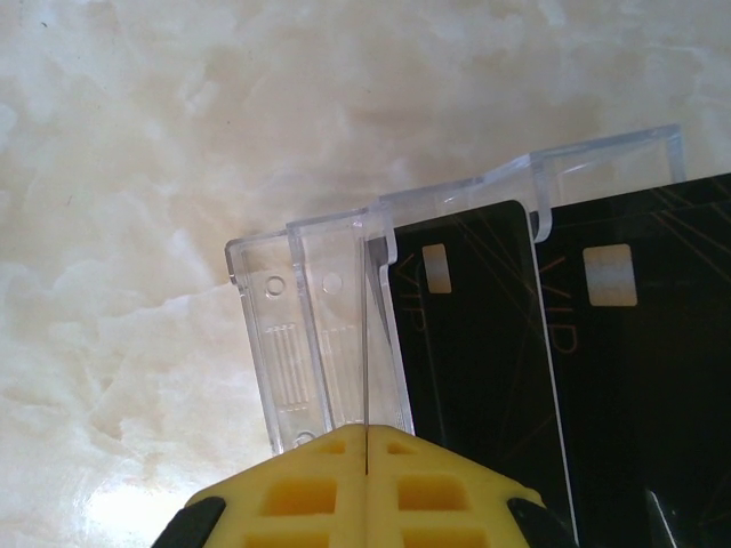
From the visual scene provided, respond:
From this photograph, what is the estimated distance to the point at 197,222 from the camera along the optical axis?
0.171 metres

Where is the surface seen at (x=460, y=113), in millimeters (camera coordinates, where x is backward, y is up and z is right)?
(-166, 61, 35)

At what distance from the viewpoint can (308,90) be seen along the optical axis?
0.167 metres

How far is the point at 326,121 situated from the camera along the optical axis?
0.549 feet

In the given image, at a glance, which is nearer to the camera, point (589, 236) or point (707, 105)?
point (589, 236)

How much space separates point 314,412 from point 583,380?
0.113 metres

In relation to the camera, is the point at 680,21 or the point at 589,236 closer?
the point at 589,236

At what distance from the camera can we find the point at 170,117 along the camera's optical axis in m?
0.168

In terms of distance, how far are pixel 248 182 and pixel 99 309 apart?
77mm

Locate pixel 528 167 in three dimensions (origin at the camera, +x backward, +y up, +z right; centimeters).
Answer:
(-16.4, 4.1, 5.9)

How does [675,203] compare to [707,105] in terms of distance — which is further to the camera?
[707,105]

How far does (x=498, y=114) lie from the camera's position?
6.52 inches

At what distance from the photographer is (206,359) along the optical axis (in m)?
0.174

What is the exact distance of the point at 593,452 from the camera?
8.4 centimetres

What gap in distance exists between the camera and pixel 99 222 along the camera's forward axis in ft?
0.563

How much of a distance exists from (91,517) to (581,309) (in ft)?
0.659

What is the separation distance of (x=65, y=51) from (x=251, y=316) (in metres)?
0.122

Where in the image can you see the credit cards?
(468, 344)
